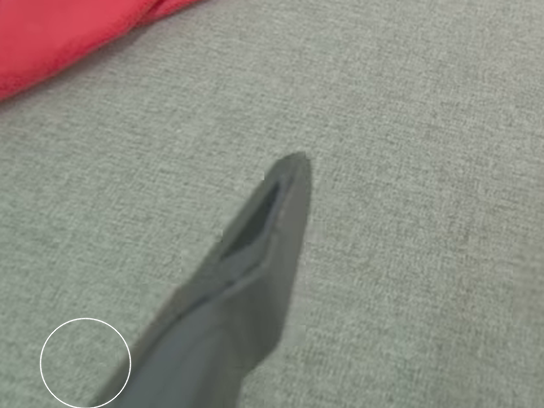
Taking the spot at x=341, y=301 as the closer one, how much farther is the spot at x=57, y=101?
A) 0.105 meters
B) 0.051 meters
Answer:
B
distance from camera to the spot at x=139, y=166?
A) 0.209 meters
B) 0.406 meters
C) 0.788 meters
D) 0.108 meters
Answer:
A
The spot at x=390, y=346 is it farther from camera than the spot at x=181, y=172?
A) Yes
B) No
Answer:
B
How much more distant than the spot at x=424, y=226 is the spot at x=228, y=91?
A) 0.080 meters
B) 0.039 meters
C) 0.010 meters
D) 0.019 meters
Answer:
B
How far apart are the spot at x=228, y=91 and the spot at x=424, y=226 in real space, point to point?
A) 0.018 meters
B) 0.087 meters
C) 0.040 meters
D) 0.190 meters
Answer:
B
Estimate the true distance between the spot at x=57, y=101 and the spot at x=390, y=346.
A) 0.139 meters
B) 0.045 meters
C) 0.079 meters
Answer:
A
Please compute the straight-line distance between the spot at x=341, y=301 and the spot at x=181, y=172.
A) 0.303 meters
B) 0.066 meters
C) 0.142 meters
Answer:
B
